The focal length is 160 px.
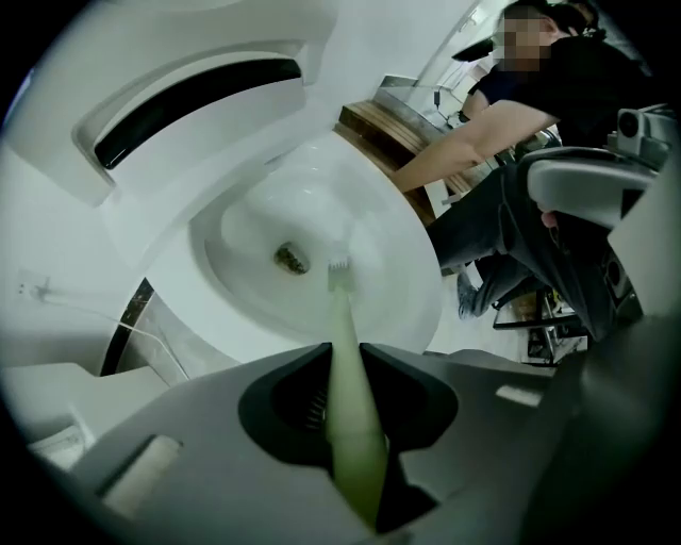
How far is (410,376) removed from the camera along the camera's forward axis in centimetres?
5.9

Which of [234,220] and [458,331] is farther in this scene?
[458,331]

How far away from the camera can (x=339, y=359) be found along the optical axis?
0.094 meters

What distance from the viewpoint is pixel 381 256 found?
330 mm

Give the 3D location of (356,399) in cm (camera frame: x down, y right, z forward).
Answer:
(6.9, 0.7, 7.1)

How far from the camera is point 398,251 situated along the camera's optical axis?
0.295m

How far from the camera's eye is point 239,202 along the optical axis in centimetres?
26.1

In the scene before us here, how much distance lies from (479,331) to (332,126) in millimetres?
1305

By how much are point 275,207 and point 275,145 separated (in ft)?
0.472

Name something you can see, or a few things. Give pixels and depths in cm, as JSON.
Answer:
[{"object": "drain", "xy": [289, 259], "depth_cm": 43.0}, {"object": "brush", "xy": [346, 352], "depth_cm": 9.7}]

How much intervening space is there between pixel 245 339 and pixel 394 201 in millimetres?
302

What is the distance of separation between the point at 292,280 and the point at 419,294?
0.292 m

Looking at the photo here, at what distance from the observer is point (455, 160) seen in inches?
9.89

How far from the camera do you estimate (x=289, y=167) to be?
284 millimetres

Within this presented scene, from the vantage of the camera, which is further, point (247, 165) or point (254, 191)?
point (254, 191)

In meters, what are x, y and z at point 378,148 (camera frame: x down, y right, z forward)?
(-0.640, 0.178, 0.726)

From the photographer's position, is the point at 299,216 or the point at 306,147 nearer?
the point at 306,147

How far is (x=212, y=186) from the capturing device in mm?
155
